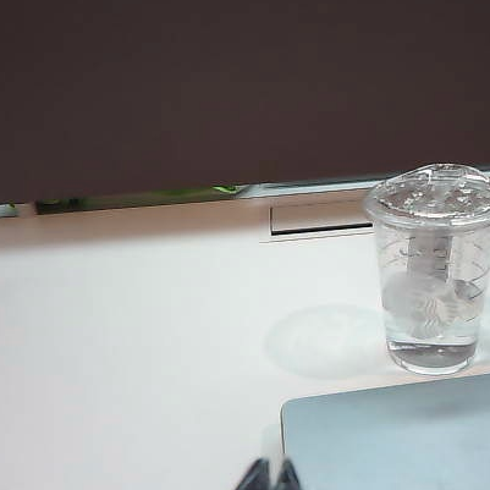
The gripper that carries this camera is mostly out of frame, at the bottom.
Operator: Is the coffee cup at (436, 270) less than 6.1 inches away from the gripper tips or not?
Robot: no
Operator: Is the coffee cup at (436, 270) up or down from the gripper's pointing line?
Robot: down
